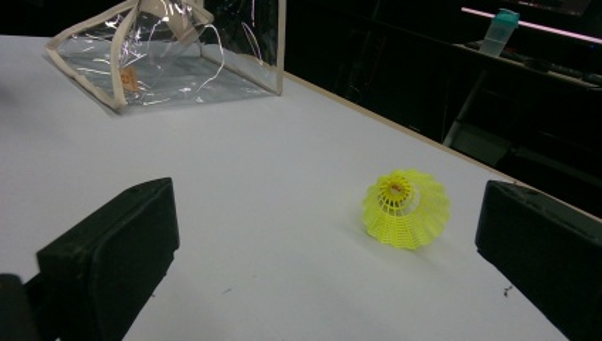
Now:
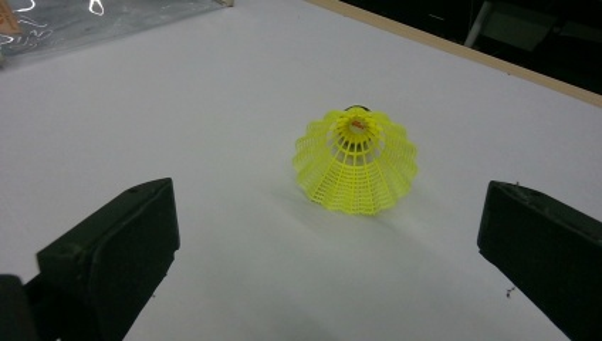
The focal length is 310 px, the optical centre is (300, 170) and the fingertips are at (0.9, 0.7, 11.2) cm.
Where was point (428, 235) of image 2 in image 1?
[452, 267]
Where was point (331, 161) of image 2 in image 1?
[379, 210]
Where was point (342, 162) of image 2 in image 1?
[386, 213]
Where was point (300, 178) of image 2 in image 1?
[365, 216]
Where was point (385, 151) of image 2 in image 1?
[420, 206]
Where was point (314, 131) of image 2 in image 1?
[376, 185]
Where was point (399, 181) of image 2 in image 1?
[434, 225]
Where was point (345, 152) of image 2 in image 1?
[388, 206]
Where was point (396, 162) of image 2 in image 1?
[430, 213]
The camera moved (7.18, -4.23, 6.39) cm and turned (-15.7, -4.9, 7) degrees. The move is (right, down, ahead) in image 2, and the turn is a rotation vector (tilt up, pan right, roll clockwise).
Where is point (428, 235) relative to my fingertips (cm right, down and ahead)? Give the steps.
In image 1: (452, 267)
Lens distortion: small
With the camera's turn undone = (452, 267) rotated by (15.7, 4.9, -7) degrees = (485, 161)
Disparity in y = 161 - 235 = -74 px
Pixels from centre = 161 - 170 = -9 px
Depth = (focal length * move down - pixels from centre * move ahead) / disparity = (310 * (-4.23) - (-9) * 6.39) / (-74) = (-1311.3 - (-57.51)) / (-74) = -1253.79 / (-74) = 16.9 cm
Right of the camera = (x - centre x) * depth / focal length = (428 - 300) * 16.9 / 310 = 7.0 cm
Down from the camera = (y - centre y) * depth / focal length = (235 - 170) * 16.9 / 310 = 3.5 cm
From the fingertips = (right, down, depth) - fingertips = (7.0, 3.5, 16.9) - (0.9, 0.7, 11.2) = (6.1, 2.8, 5.7) cm
If I closed now, would that point be between the fingertips? no
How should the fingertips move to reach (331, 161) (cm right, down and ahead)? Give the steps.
In image 1: (379, 210)
Lens distortion: small
With the camera's turn undone = (379, 210) rotated by (15.7, 4.9, -7) degrees = (408, 113)
Disparity in x = 408 - 331 = 77 px
Pixels from centre = 408 - 300 = 108 px
Depth = (focal length * move right - pixels from centre * move ahead) / disparity = (310 * 7.18 - 108 * 6.39) / 77 = (2225.8 - 690.12) / 77 = 1535.68 / 77 = 19.9 cm
Right of the camera = (x - centre x) * depth / focal length = (331 - 300) * 19.9 / 310 = 2.0 cm
Down from the camera = (y - centre y) * depth / focal length = (161 - 170) * 19.9 / 310 = -0.6 cm
From the fingertips = (right, down, depth) - fingertips = (2.0, -0.6, 19.9) - (0.9, 0.7, 11.2) = (1.1, -1.3, 8.7) cm
If I closed now, would that point be between the fingertips? no
